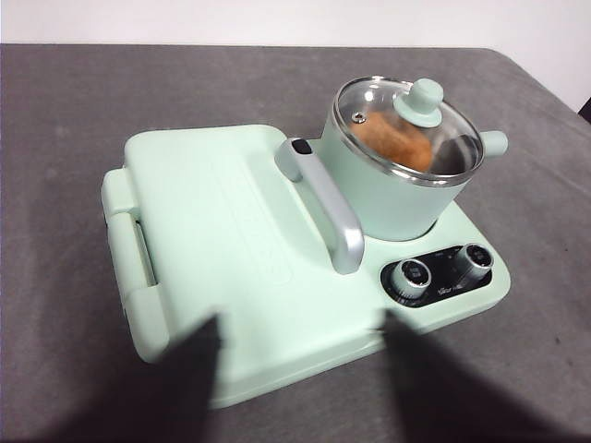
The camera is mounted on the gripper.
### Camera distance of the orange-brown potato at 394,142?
41.7 centimetres

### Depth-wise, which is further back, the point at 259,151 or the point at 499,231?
the point at 499,231

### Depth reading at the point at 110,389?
33.0 centimetres

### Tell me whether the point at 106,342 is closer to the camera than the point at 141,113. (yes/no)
yes

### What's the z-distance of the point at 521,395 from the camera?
41.8 centimetres

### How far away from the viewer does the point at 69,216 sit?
42.3 centimetres

